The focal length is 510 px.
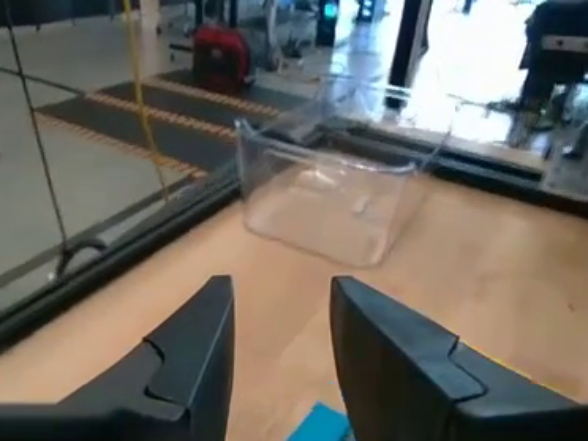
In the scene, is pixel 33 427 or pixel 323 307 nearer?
pixel 33 427

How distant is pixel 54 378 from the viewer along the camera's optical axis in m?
0.33

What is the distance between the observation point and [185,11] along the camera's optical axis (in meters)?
4.57

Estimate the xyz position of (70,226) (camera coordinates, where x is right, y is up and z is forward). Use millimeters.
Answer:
(-905, -26, 1978)

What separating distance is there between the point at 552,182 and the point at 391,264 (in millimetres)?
272

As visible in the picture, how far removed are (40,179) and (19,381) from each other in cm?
228.6

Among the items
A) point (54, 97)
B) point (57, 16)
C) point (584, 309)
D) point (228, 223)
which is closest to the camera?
point (584, 309)

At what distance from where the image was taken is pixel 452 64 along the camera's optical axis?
141.63 inches

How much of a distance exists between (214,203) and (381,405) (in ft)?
1.54

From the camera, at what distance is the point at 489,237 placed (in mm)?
557

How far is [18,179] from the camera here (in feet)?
7.58

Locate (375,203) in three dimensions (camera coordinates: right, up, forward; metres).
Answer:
(0.068, 0.015, 0.452)

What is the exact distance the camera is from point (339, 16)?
443.8cm

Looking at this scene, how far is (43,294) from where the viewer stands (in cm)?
36.9

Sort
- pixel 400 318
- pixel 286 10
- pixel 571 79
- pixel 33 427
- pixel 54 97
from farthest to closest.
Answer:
1. pixel 286 10
2. pixel 54 97
3. pixel 571 79
4. pixel 400 318
5. pixel 33 427

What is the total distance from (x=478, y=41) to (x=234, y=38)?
5.506 ft

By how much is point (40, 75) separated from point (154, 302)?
401.7cm

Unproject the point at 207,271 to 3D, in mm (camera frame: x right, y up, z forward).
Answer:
(-78, -45, 452)

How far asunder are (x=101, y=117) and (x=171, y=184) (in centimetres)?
108.1

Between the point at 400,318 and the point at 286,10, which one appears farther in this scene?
the point at 286,10

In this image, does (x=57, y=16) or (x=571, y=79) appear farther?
(x=57, y=16)

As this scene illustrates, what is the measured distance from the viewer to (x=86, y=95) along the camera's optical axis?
3.44 m

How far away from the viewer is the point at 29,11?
15.713ft
